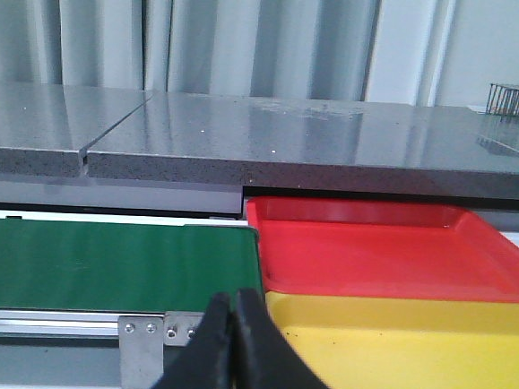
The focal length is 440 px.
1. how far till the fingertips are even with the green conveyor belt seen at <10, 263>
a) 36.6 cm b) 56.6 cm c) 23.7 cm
c) 23.7 cm
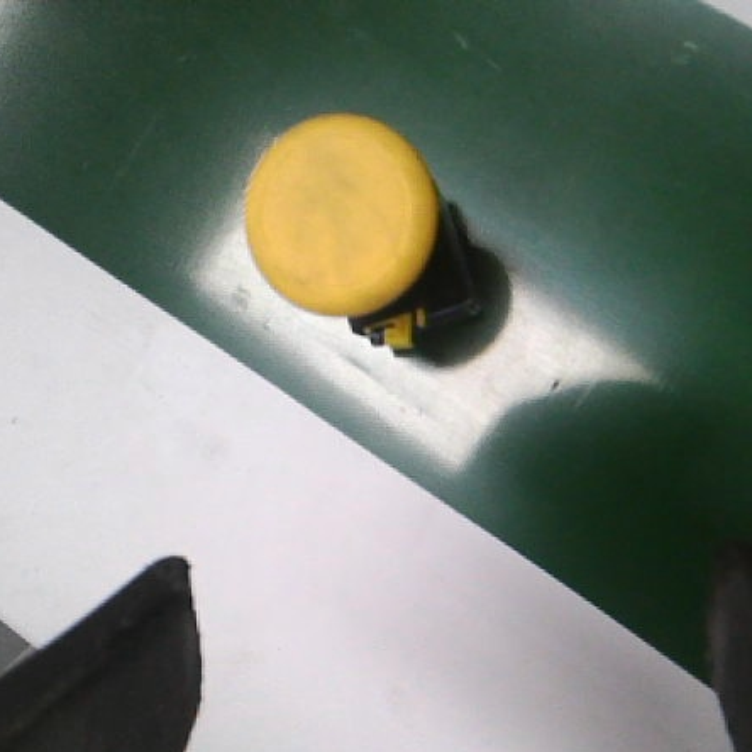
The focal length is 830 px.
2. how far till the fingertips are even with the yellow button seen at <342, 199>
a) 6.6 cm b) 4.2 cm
a) 6.6 cm
